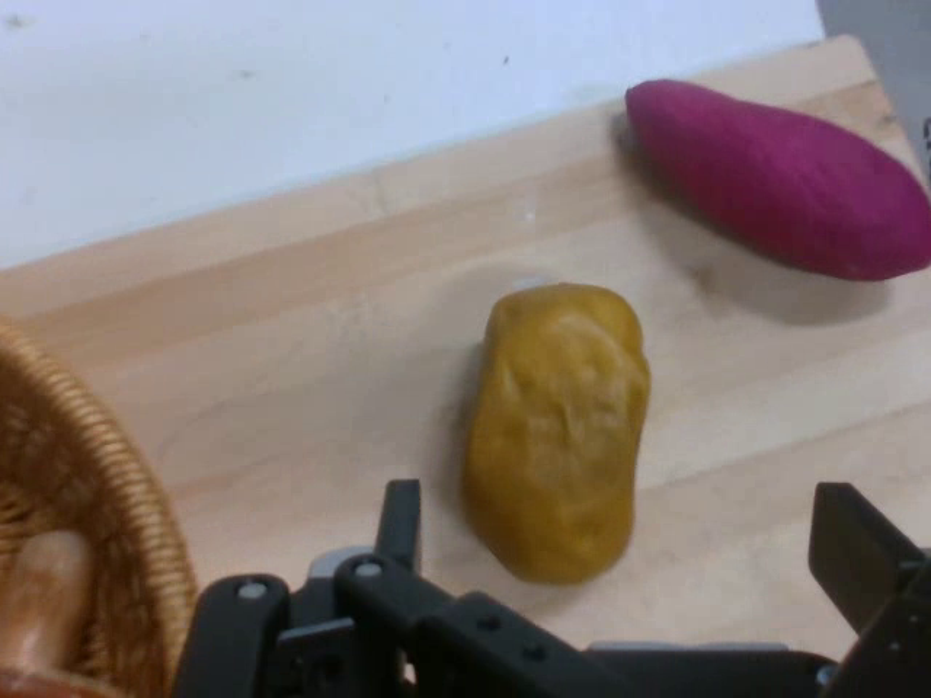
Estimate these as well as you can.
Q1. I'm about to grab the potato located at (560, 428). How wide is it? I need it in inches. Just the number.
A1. 2

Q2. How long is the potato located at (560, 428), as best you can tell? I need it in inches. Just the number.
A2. 4

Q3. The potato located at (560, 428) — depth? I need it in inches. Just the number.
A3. 10

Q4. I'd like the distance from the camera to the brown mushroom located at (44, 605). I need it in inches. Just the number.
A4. 10

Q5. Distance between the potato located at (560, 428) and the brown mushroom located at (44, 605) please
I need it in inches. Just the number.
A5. 6

